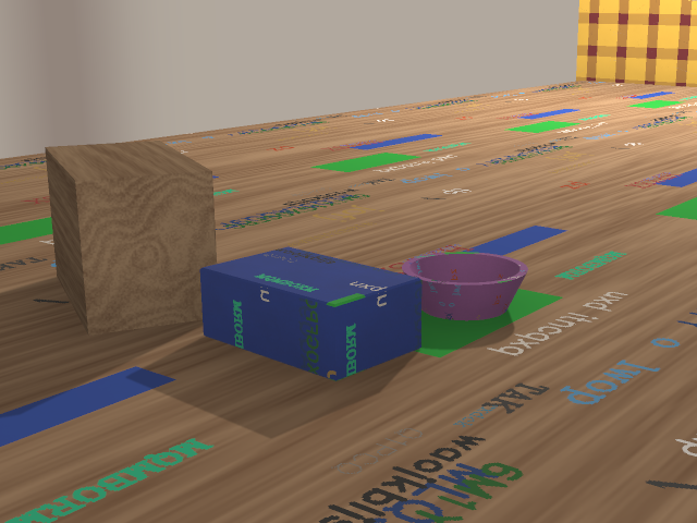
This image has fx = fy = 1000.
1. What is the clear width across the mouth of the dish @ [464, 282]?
2.1 inches
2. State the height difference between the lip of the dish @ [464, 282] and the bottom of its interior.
0.6 inches
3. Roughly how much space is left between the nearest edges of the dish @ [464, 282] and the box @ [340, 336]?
1.1 inches
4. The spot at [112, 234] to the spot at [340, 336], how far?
4.8 inches
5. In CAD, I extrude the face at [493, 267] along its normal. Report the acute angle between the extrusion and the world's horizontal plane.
25 deg
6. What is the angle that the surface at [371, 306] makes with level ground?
90 deg
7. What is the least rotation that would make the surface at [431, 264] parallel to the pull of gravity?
25 deg
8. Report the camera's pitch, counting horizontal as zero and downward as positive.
15 deg
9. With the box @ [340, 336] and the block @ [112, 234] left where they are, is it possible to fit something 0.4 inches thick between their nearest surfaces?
yes
